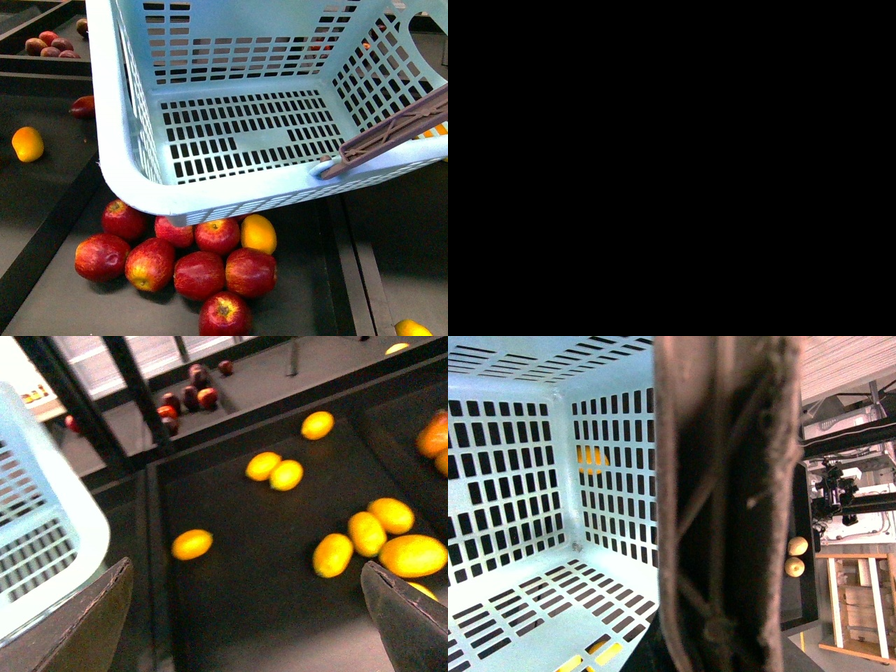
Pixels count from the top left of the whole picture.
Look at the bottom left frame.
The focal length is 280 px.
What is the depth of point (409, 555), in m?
0.432
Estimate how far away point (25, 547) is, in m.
0.389
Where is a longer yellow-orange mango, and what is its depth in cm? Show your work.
Pixel: (413, 555)
Endpoints: (413, 535), (413, 578)
Size in pixels = 578 - 535 = 43 px
True size ~ 6.9 cm
Depth = focal length * true size / size in pixels = 280 * 6.9 / 43 = 44.9 cm
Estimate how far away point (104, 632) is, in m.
0.079
